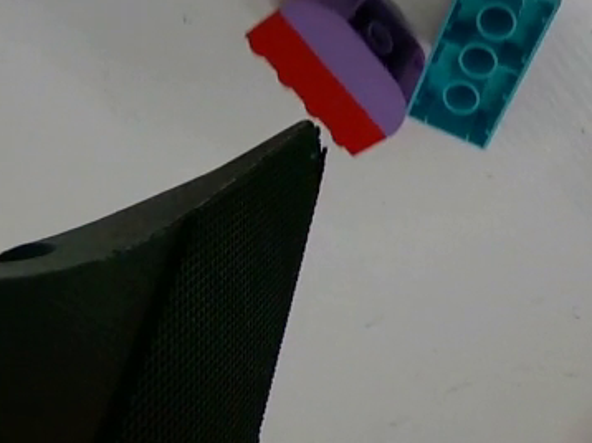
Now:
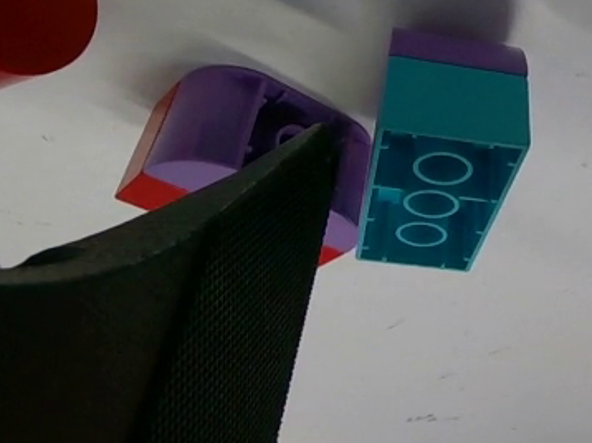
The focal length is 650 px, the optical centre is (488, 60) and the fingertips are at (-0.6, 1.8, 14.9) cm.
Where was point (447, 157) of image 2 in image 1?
[497, 14]
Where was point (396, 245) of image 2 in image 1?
[438, 107]
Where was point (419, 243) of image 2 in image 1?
[456, 109]
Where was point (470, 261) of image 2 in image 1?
[490, 135]
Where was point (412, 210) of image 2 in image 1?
[462, 66]
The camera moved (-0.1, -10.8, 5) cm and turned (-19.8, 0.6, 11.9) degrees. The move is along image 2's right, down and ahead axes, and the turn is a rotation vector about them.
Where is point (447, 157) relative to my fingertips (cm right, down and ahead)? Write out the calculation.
Same point in image 1: (497, 14)
Lens distortion: small
With the camera's turn undone = (497, 14) rotated by (19.8, -0.6, -11.9) degrees = (455, -226)
Disparity in y = -226 - 157 = -383 px
Pixels from centre = -226 - 60 = -286 px
Depth = (focal length * move down - pixels from centre * move ahead) / disparity = (650 * (-10.8) - (-286) * 5) / (-383) = (-7020 - (-1430)) / (-383) = -5590 / (-383) = 14.6 cm
Right of the camera = (x - centre x) * depth / focal length = (447 - 488) * 14.6 / 650 = -0.9 cm
Down from the camera = (y - centre y) * depth / focal length = (157 - 60) * 14.6 / 650 = 2.2 cm
From the fingertips = (right, down, depth) - fingertips = (-0.9, 2.2, 14.6) - (-0.6, 1.8, 14.9) = (-0.3, 0.4, -0.3) cm
Between the fingers? yes
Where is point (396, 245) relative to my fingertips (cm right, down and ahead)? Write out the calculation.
Same point in image 1: (438, 107)
Lens distortion: small
With the camera's turn undone = (438, 107) rotated by (19.8, -0.6, -11.9) degrees = (417, -110)
Disparity in y = -110 - 245 = -355 px
Pixels from centre = -110 - 60 = -170 px
Depth = (focal length * move down - pixels from centre * move ahead) / disparity = (650 * (-10.8) - (-170) * 5) / (-355) = (-7020 - (-850)) / (-355) = -6170 / (-355) = 17.4 cm
Right of the camera = (x - centre x) * depth / focal length = (396 - 488) * 17.4 / 650 = -2.5 cm
Down from the camera = (y - centre y) * depth / focal length = (245 - 60) * 17.4 / 650 = 5.0 cm
From the fingertips = (right, down, depth) - fingertips = (-2.5, 5.0, 17.4) - (-0.6, 1.8, 14.9) = (-1.9, 3.2, 2.5) cm
Between the fingers? no
